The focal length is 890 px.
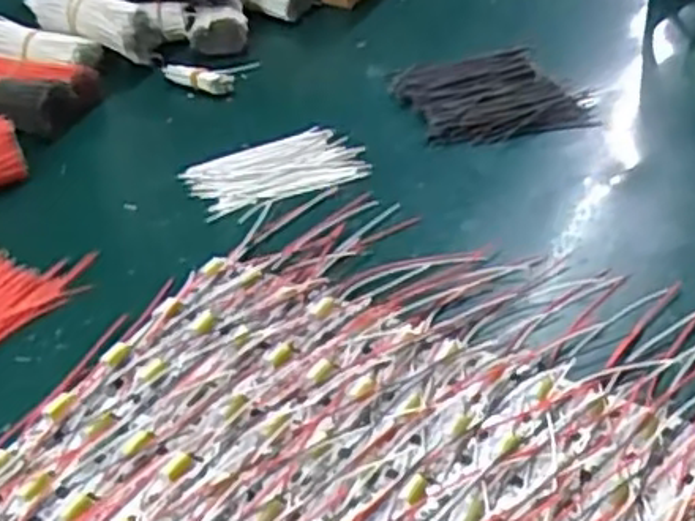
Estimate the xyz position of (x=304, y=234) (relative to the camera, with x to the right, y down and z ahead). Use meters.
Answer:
(-0.023, -0.014, 0.475)

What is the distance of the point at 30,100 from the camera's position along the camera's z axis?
22.77 inches

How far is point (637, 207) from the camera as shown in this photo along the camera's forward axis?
47.1 centimetres

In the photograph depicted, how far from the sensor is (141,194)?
0.528 metres

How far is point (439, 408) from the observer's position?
14.56 inches

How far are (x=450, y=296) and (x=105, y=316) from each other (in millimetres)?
170

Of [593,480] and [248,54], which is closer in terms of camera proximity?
[593,480]

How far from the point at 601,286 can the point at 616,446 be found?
10.2cm

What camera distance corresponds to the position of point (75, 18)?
65.2 cm

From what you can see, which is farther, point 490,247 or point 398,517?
point 490,247

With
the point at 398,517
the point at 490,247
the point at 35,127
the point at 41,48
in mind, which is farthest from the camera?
the point at 41,48

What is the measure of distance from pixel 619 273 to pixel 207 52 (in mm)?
358

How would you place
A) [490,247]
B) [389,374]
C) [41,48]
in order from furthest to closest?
[41,48] → [490,247] → [389,374]

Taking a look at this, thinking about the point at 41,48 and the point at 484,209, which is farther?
the point at 41,48

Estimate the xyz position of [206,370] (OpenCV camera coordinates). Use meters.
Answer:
(-0.063, 0.049, 0.400)

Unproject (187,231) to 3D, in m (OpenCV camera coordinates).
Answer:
(-0.088, -0.016, 0.495)

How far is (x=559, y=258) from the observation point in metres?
0.445

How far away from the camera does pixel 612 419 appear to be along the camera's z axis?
35.7 cm

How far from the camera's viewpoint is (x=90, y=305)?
451mm

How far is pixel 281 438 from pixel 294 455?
11 mm

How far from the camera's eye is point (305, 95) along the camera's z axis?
0.590 metres

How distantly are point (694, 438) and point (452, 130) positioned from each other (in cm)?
25.7

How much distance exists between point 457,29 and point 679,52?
16.6cm
